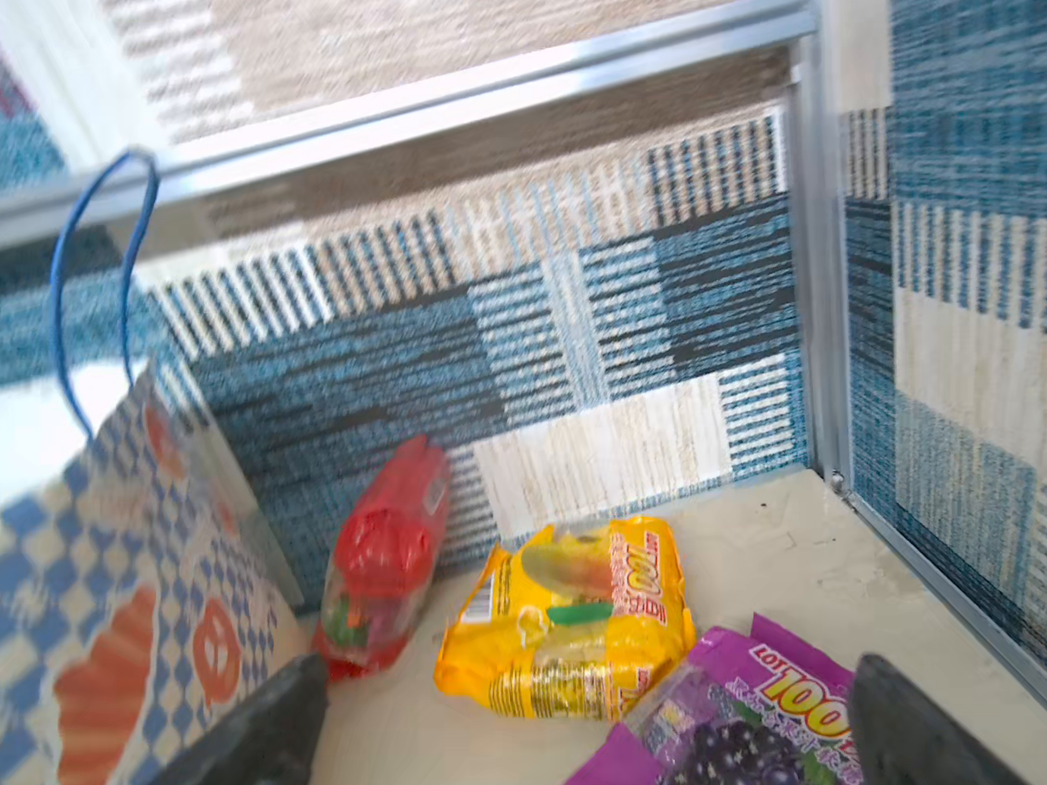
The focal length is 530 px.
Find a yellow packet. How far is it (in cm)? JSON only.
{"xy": [572, 629], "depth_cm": 37.1}
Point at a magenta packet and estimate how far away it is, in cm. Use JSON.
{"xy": [724, 778], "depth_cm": 25.1}
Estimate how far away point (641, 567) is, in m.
0.398
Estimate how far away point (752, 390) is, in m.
0.548
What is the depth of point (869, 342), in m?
0.470
